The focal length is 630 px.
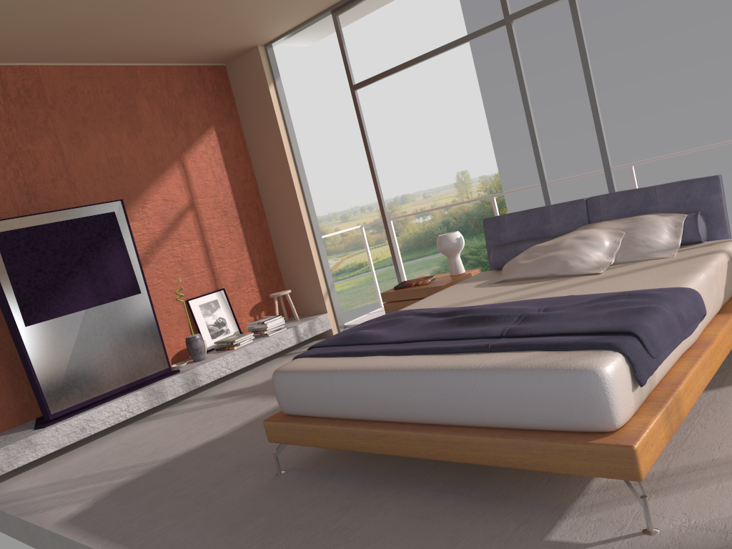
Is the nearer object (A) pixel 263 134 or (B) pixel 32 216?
(B) pixel 32 216

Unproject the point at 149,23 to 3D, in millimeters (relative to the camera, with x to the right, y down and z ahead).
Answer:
(-1778, -2059, 5194)

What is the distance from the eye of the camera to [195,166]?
6507 mm

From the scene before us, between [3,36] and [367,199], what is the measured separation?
19.4 meters

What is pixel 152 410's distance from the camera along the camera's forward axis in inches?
220

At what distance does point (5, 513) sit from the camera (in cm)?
391

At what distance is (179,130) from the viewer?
6423mm

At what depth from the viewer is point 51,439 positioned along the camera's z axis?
4.66 meters

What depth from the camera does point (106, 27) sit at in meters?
5.06

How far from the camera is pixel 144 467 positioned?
161 inches

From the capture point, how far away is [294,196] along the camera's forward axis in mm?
6739

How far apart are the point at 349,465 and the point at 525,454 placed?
3.95 ft

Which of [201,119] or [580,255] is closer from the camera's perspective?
[580,255]

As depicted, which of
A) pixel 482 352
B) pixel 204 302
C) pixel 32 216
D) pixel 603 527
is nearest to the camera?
pixel 603 527

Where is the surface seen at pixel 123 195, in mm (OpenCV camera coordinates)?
(-2258, -735, 5899)

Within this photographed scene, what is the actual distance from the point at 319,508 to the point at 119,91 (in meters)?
4.68

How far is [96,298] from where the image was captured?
5161 millimetres

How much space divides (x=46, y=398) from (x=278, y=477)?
7.83ft

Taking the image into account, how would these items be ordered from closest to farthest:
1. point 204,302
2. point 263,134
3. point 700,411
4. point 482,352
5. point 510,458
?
point 510,458 < point 482,352 < point 700,411 < point 204,302 < point 263,134

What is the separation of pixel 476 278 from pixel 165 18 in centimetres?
328

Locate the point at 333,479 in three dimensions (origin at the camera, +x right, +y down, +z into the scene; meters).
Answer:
(-0.16, 1.02, 3.16)

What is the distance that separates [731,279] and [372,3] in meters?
4.27

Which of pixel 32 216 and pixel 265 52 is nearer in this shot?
pixel 32 216
